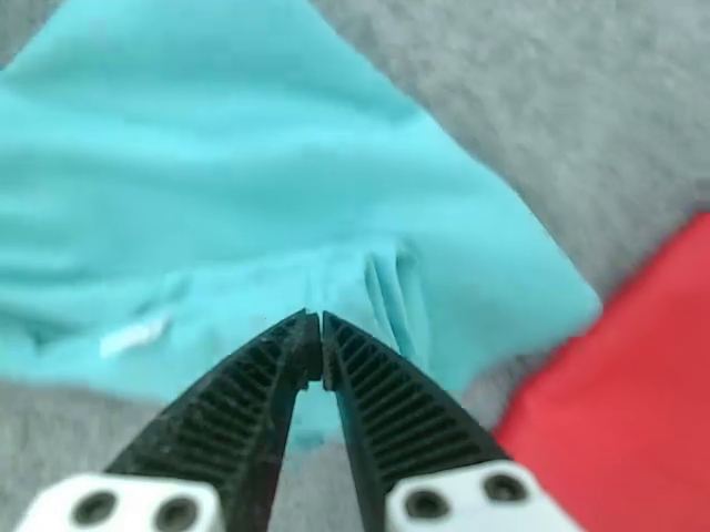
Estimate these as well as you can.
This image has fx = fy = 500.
depth of the surface at (x=384, y=112)
Measure in cm.
In camera coordinates, the surface at (x=384, y=112) has a depth of 16.5 centimetres.

depth of the surface at (x=72, y=220)
Measure in cm.
In camera coordinates, the surface at (x=72, y=220) has a depth of 16.1 centimetres.

depth of the surface at (x=271, y=244)
Measure in cm.
In camera coordinates, the surface at (x=271, y=244) has a depth of 16.8 centimetres.

depth of the surface at (x=589, y=398)
Measure in cm.
In camera coordinates, the surface at (x=589, y=398) has a depth of 19.5 centimetres.

depth of the surface at (x=570, y=470)
Measure in cm.
In camera coordinates, the surface at (x=570, y=470) has a depth of 19.4 centimetres.

depth of the surface at (x=338, y=336)
Measure in cm.
In camera coordinates, the surface at (x=338, y=336) has a depth of 12.4 centimetres.

Measure how far the surface at (x=570, y=470) and the surface at (x=271, y=244) are from each other. Measure in cm.
A straight line from the surface at (x=570, y=470) to the surface at (x=271, y=244) would be 14.3 centimetres long.

What's the camera's distance to the surface at (x=67, y=298), in cm?
The camera is separated from the surface at (x=67, y=298) by 16.5 centimetres.

